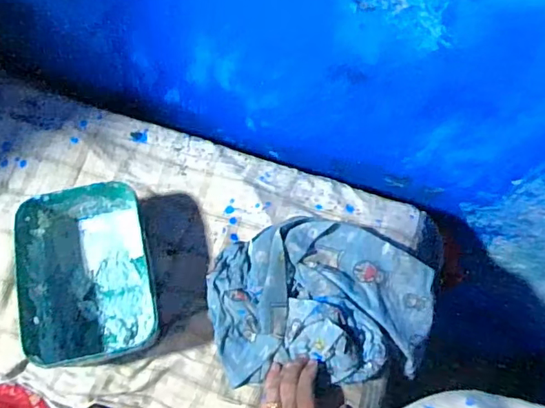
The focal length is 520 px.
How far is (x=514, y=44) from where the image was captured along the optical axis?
504 millimetres

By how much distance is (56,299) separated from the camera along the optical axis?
628 millimetres

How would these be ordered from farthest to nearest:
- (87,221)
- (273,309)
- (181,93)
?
1. (181,93)
2. (87,221)
3. (273,309)

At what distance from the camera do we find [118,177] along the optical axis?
698mm

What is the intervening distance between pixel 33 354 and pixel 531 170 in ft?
2.071

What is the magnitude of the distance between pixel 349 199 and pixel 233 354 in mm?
256

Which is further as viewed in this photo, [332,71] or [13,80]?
[13,80]

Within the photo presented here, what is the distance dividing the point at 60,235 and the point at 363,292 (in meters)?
0.387

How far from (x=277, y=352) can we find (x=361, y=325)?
103mm

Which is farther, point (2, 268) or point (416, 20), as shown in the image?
point (2, 268)

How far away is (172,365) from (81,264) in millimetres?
179

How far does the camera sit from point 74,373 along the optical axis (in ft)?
2.011

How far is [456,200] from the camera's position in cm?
77.4

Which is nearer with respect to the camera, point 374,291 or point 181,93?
point 374,291

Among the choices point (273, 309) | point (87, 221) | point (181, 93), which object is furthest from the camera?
point (181, 93)

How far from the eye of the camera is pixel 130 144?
73.2 centimetres

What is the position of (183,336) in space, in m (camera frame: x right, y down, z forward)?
(-0.109, 0.162, 0.631)

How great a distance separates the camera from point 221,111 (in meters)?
0.764

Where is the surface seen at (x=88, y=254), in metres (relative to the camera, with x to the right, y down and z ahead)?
(-0.235, 0.064, 0.660)

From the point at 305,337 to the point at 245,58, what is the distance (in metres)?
0.362

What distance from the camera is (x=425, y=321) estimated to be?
0.639 meters

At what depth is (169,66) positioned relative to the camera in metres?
0.720

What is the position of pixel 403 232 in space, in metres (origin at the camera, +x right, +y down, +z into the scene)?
(0.177, 0.038, 0.695)
